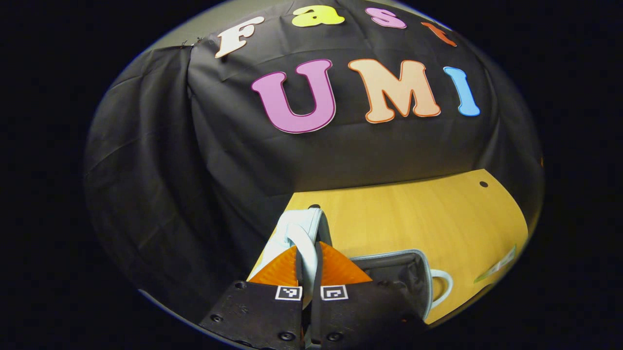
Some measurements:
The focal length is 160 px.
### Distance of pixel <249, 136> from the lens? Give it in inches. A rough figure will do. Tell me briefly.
About 25 inches from the camera.

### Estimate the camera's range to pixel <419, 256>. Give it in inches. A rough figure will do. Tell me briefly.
It's 10 inches away.

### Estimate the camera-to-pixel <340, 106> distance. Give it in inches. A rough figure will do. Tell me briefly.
I'd say 19 inches.

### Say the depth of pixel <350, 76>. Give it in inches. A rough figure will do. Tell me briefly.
Approximately 16 inches.

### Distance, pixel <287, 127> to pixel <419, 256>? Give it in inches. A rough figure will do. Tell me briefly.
Approximately 25 inches.

